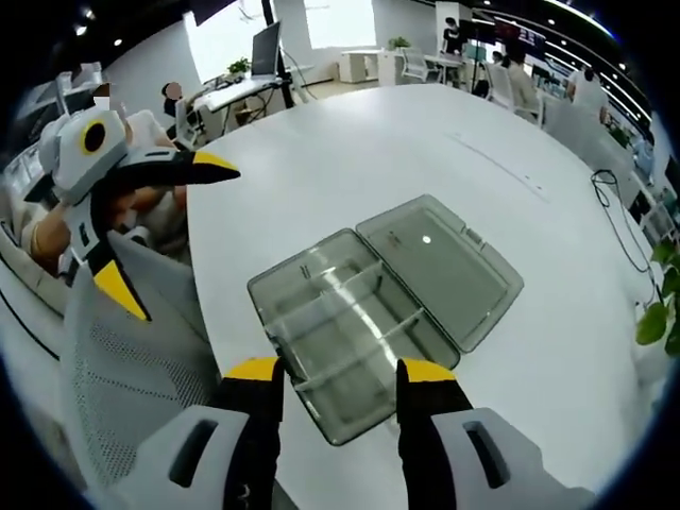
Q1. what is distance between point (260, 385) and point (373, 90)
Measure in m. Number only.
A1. 0.940

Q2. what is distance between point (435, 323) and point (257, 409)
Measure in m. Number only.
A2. 0.148

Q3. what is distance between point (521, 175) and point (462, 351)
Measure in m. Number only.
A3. 0.411

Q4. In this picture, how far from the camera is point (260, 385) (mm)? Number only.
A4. 78

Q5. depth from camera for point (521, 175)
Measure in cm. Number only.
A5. 32.8

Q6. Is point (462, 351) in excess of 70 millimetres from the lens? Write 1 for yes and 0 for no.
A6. 1

